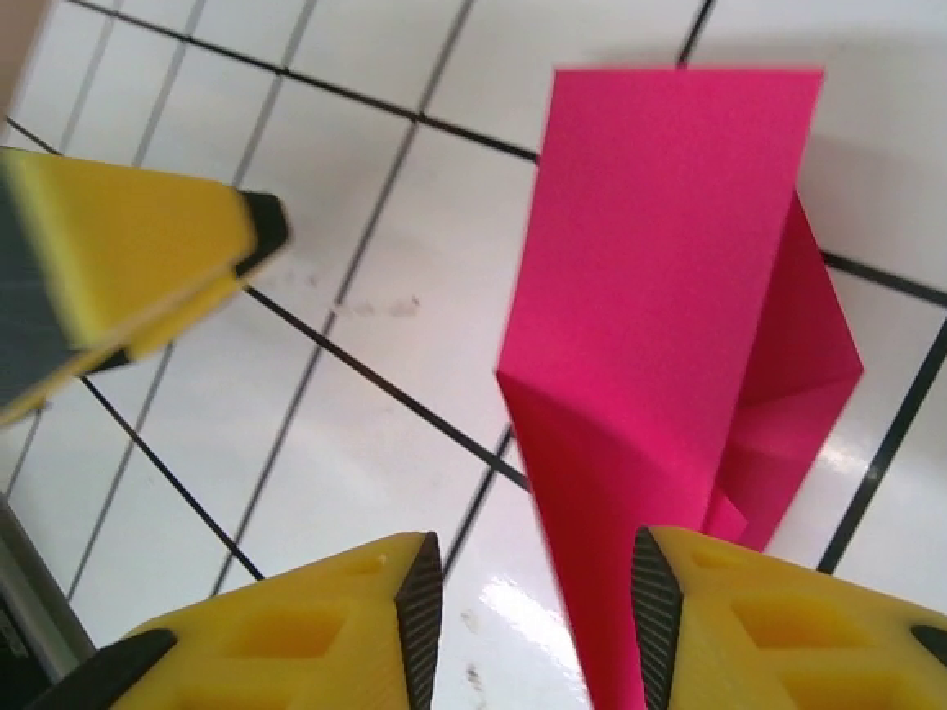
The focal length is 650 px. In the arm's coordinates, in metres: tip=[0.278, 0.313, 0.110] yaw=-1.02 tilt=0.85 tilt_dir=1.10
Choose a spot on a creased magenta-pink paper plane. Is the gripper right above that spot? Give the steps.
Creased magenta-pink paper plane: at (681, 367)
Spot straight below the gripper: (694, 525)
Gap right in the image ~ 0.001 m
Gap up in the image ~ 0.038 m
Image right, in the arm's axes = (cos(yaw), sin(yaw)) = (cos(-1.02), sin(-1.02)) = (0.523, -0.852)
Image up, in the arm's axes = (-sin(yaw), cos(yaw)) = (0.852, 0.523)
Move = gap right * image right + gap up * image up = 0.001 * (0.523, -0.852) + 0.038 * (0.852, 0.523) = (0.033, 0.019) m
New position = tip + move = (0.278, 0.313) + (0.033, 0.019) = (0.311, 0.332) m
Length of the move = sqrt(0.033**2 + 0.019**2) = 0.038 m
Lined up (within 0.02 m)? 0.038 >= 0.02, so no
